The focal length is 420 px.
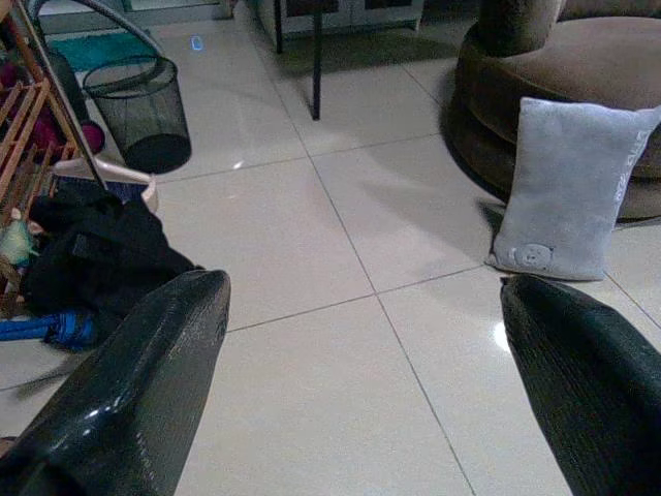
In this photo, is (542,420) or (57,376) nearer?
(542,420)

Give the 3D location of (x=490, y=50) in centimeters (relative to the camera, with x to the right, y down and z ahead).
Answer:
(37.8, -48.6, 102.7)

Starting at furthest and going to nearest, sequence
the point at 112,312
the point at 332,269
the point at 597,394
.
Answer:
the point at 332,269
the point at 112,312
the point at 597,394

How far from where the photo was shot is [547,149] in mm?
855

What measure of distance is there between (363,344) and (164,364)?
82.2 cm

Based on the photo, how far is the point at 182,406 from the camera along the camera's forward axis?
0.243ft

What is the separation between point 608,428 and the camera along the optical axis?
0.215ft

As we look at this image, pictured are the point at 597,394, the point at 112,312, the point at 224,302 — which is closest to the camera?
the point at 597,394

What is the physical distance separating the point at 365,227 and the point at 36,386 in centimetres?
77.1

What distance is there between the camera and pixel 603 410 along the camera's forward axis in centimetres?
6.6

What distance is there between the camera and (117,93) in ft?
3.749

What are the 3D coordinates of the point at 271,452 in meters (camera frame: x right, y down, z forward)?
(-0.110, 0.348, 0.724)

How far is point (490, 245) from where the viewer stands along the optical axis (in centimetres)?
105.6

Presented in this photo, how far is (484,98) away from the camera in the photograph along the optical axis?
1.065 metres

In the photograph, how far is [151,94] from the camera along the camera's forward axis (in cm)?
109.0

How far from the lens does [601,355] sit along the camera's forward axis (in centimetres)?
6.8

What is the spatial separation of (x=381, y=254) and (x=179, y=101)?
2.325 ft

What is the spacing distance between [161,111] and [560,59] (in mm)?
1001

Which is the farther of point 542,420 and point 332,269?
point 332,269

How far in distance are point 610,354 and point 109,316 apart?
856 mm

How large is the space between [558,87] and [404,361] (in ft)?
2.202

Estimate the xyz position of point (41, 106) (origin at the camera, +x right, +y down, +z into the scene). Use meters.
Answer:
(-0.681, -0.331, 0.976)

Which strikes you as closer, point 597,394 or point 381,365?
point 597,394
